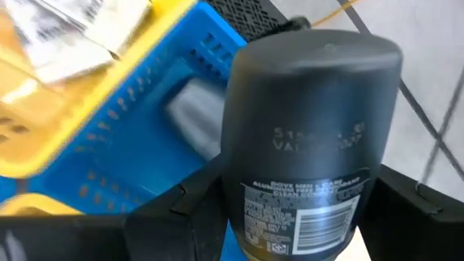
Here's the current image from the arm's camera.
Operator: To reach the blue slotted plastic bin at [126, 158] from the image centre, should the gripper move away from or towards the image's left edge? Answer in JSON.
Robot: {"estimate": "towards"}
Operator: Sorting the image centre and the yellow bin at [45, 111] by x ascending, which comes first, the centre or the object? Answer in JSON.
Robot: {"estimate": "the object"}
